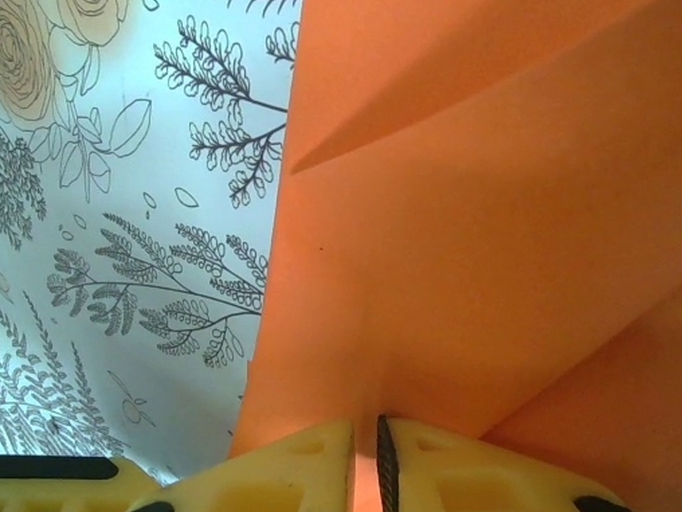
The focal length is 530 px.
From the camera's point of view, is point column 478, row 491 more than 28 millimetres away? yes
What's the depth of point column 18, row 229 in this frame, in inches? 6.5 inches
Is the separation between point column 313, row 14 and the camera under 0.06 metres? no
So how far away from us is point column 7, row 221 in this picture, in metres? 0.168 metres
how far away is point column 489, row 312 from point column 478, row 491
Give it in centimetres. 2.5 centimetres
